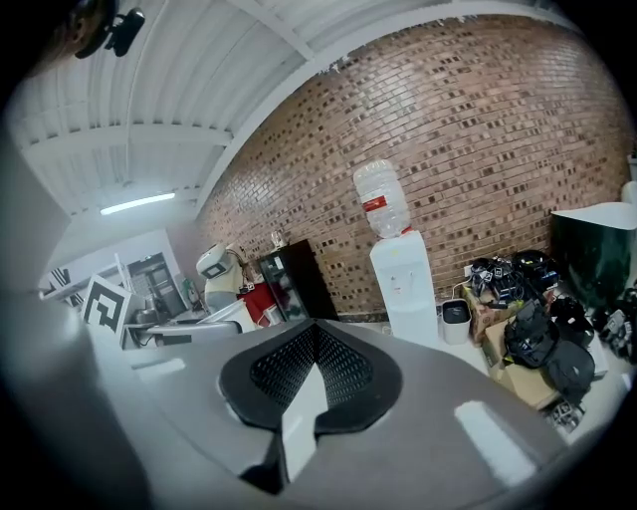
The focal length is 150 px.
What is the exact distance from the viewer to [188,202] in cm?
268.7

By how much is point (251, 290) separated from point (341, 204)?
4.037 feet

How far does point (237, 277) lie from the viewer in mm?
1538

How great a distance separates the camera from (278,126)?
48.88 inches

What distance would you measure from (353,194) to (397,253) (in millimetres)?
635

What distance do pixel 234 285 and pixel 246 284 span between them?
0.430ft

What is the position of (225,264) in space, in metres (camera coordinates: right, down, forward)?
(-0.954, 0.114, 1.391)

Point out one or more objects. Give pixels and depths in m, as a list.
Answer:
- dispenser (403, 284): 0.784 m

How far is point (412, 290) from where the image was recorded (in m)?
0.77

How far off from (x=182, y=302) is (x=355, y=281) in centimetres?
722.6

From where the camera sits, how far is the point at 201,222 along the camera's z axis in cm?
279.8

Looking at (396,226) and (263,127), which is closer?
(396,226)

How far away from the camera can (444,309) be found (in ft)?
3.04

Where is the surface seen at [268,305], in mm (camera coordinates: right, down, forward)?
(-518, 532, 1451)

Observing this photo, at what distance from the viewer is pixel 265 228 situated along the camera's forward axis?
177.1 cm

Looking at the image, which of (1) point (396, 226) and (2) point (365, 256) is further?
(2) point (365, 256)

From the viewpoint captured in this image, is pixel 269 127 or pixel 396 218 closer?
pixel 396 218

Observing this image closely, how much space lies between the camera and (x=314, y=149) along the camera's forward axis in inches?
45.98
